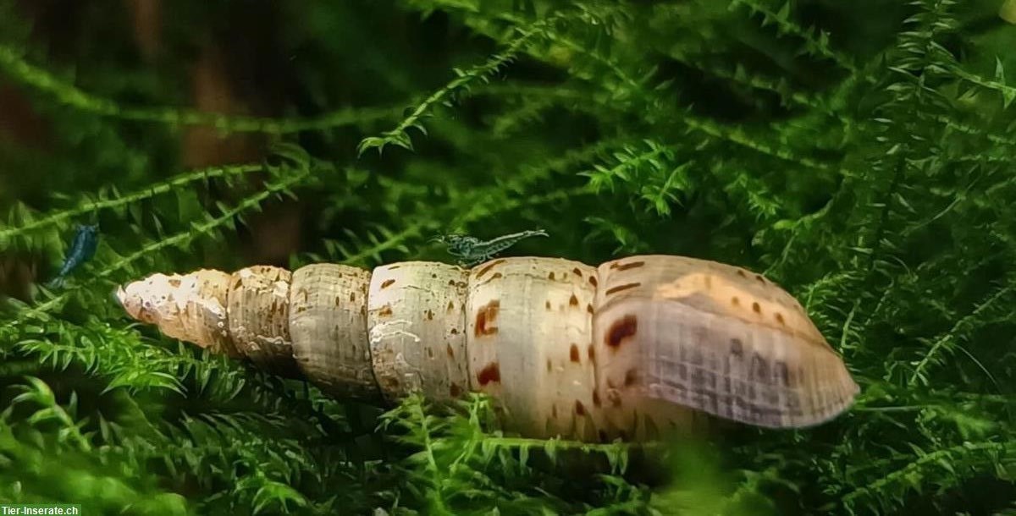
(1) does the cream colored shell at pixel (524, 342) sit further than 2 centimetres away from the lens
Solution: yes
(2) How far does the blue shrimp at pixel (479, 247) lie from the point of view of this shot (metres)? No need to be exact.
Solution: 0.05
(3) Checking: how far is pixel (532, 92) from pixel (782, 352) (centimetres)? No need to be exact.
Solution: 2
